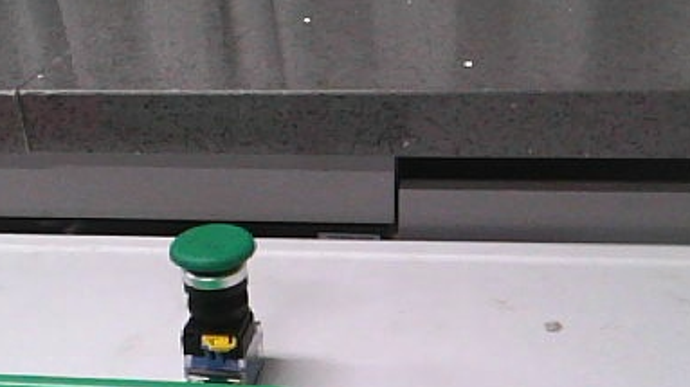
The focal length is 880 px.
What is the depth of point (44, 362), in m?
0.456
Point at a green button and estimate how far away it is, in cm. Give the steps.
Location: (211, 249)
Opposite edges: (172, 249), (254, 249)
Span in pixels = 254 − 172 = 82 px
Physical span ≈ 3.6 cm
Distance from the camera = focal length × physical span ÷ span in pixels = 880 × 3.6 ÷ 82 = 38.6 cm
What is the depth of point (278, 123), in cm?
51.3
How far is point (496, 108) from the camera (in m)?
0.488
